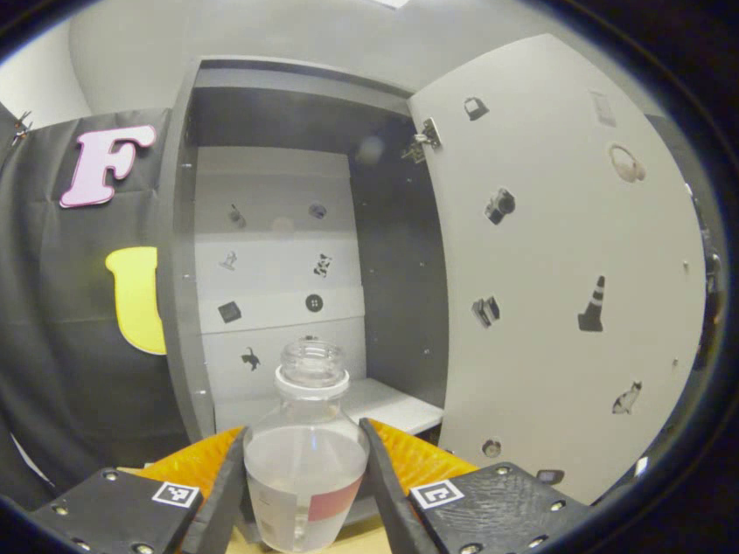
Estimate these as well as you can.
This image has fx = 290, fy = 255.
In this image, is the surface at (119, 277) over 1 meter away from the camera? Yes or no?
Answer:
no
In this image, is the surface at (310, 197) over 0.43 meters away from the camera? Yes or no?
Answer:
yes
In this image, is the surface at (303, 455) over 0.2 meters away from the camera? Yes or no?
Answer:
no
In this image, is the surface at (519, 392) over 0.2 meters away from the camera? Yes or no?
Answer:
yes
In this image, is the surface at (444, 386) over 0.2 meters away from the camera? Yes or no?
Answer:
yes
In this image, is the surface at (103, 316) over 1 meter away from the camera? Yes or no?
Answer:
no
